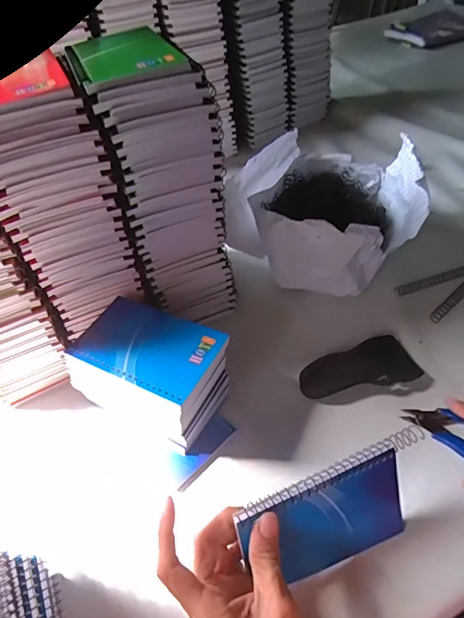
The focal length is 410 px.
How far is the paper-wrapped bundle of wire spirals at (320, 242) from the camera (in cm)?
53.2
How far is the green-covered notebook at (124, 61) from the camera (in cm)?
34.6
